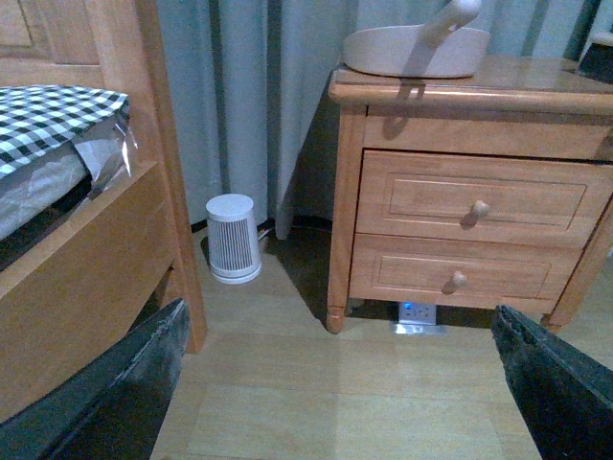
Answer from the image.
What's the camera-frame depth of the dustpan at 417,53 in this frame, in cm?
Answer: 52.6
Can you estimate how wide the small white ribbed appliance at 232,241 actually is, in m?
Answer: 0.114
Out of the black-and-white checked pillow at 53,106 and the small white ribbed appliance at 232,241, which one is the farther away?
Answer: small white ribbed appliance
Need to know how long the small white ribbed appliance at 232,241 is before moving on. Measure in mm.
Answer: 220
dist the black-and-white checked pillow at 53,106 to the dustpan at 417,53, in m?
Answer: 0.453
